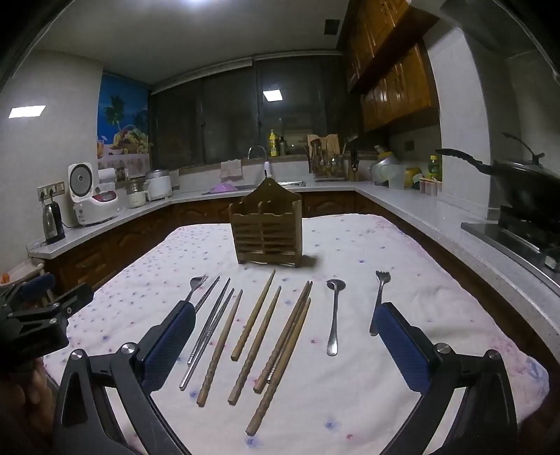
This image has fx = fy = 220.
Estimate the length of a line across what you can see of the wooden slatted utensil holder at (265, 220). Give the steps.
Actual span ≈ 18.9 cm
Opposite edges: (265, 179), (265, 262)
Span in the image = 262 - 179 = 83 px
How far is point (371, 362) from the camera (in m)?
0.204
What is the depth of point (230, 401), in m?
0.170
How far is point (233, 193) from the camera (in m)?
1.503
